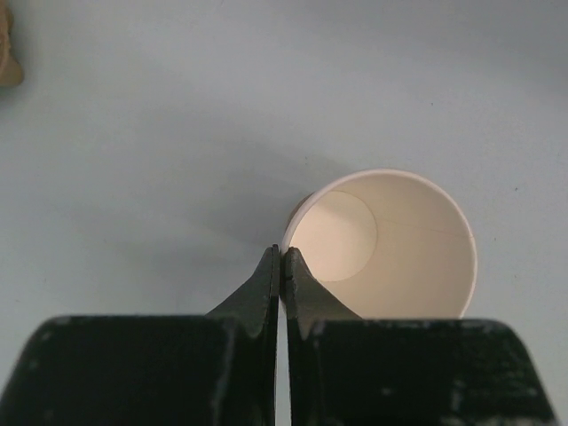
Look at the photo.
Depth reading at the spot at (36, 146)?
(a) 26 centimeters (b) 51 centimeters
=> (a) 26 centimeters
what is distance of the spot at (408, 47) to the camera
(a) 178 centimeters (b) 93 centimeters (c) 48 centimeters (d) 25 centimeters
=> (d) 25 centimeters
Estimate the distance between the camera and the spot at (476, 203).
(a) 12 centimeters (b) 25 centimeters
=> (b) 25 centimeters
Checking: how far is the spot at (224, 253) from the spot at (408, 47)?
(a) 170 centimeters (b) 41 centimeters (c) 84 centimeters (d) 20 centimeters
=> (d) 20 centimeters
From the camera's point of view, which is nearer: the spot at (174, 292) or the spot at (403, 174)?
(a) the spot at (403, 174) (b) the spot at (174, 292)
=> (a) the spot at (403, 174)
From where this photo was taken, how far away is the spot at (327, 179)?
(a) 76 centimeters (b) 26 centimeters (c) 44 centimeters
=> (b) 26 centimeters
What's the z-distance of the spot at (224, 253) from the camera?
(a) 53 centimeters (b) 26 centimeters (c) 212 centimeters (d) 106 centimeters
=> (b) 26 centimeters
